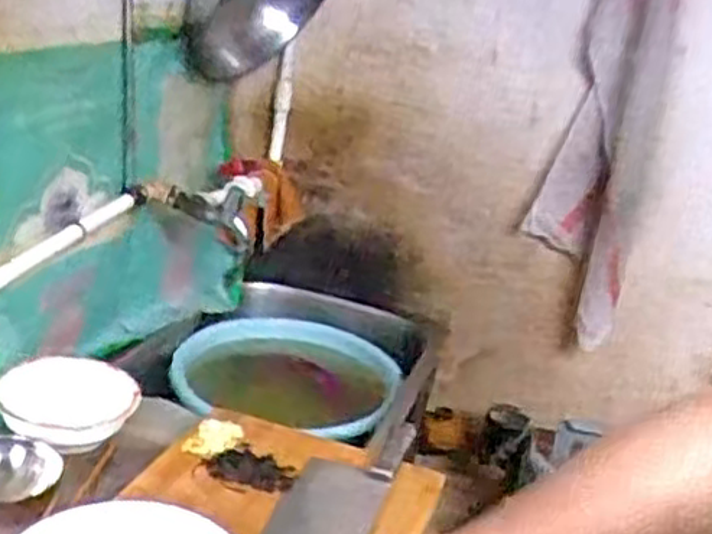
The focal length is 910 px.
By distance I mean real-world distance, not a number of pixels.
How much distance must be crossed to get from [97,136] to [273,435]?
0.39 meters

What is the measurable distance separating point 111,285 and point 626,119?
1021mm

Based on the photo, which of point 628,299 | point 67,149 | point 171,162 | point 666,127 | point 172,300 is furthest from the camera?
point 666,127

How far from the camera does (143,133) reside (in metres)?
1.12

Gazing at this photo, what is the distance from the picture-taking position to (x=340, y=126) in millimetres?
1569

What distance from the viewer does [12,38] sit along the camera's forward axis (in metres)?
0.93

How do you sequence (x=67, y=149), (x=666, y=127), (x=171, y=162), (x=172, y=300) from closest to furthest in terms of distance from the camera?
(x=67, y=149)
(x=171, y=162)
(x=172, y=300)
(x=666, y=127)

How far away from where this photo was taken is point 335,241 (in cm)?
145.3

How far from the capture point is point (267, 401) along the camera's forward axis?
1.56m

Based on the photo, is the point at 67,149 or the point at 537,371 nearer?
the point at 67,149

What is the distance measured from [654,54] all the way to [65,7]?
3.635 feet

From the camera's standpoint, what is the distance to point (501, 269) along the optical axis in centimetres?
161.1

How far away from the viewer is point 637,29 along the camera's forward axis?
1789 millimetres

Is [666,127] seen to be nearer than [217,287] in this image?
No

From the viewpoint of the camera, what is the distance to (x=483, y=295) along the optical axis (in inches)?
63.74

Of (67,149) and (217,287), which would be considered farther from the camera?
(217,287)

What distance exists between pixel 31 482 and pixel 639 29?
143.1 centimetres

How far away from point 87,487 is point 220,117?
63.2cm

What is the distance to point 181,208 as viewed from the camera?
48.09 inches

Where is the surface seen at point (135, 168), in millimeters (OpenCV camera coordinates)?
(-272, -122, 1121)

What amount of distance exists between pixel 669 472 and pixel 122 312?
3.117 feet

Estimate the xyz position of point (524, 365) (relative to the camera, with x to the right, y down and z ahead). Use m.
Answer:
(0.309, 0.181, 1.681)

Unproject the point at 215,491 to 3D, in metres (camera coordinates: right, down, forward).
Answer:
(-0.144, 0.230, 0.925)
